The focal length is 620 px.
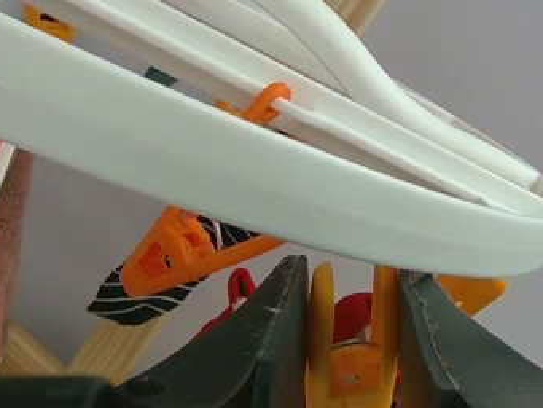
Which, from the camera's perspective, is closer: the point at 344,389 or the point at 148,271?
the point at 344,389

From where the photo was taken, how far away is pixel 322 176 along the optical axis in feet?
0.333

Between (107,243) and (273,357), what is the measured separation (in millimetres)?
598

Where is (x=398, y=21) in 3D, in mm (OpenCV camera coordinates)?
(110, -158, 527)

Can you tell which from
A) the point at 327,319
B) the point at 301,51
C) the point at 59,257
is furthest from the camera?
the point at 59,257

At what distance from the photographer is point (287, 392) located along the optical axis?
0.098 metres

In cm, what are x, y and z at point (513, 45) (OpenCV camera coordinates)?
(20.3, -13.3, 49.9)

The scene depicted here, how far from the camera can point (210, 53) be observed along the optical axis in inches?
6.60

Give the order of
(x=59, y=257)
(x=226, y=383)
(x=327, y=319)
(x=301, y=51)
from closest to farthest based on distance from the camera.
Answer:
(x=226, y=383)
(x=327, y=319)
(x=301, y=51)
(x=59, y=257)

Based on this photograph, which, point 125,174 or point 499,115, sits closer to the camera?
point 125,174

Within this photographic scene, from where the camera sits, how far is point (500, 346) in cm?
8.9

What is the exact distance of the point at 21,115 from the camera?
0.090m

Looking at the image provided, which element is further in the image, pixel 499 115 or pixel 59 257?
pixel 59 257

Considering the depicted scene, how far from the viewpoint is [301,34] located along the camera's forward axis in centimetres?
22.9

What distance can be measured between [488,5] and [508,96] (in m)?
0.078

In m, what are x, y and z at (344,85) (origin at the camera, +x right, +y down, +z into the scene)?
(0.027, -0.044, 0.230)

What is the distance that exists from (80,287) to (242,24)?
1.667 feet

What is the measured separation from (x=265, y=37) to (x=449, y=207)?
14.1 cm

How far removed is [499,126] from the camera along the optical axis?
1.683 ft

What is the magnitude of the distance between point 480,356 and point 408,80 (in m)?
0.474

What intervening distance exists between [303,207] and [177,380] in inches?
1.39

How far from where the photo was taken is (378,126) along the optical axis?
0.172m

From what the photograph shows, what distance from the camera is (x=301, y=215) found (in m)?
0.103
